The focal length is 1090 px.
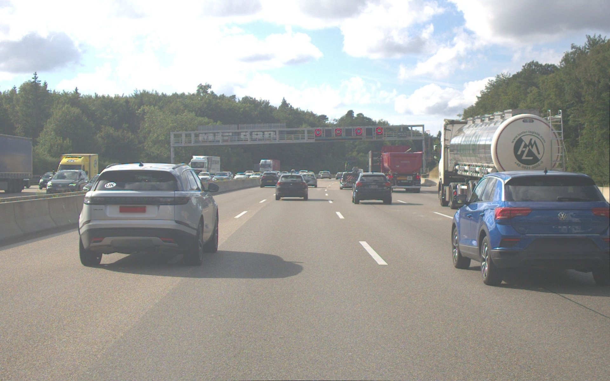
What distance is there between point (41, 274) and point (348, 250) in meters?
6.99

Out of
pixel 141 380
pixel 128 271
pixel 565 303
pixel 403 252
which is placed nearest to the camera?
pixel 141 380

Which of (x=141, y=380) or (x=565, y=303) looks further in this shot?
(x=565, y=303)

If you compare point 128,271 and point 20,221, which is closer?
point 128,271

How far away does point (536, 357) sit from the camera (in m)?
8.82

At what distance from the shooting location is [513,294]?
13.0m

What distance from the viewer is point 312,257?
19.4 m

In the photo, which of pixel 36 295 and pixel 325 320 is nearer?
pixel 325 320

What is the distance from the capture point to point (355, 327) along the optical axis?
35.3 feet

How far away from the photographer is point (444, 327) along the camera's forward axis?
1079 cm

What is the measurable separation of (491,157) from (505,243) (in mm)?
24959

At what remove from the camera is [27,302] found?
12676mm

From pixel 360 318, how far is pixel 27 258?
29.3 ft

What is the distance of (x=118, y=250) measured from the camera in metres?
15.3

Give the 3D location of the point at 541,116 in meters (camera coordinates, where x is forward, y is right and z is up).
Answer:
(34.61, 7.58, 2.20)

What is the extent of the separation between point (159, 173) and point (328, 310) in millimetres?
4420

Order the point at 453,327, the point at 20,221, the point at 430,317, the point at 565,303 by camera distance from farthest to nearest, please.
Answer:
the point at 20,221 > the point at 565,303 > the point at 430,317 > the point at 453,327

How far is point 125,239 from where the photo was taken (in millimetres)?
15105

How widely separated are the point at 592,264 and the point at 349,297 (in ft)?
9.56

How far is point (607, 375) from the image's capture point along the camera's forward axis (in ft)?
26.6

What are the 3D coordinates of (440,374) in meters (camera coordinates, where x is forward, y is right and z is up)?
(8.30, 1.05, -1.42)

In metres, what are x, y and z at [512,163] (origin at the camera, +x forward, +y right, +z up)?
(34.70, 6.67, 0.72)

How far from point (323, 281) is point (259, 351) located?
19.9 ft
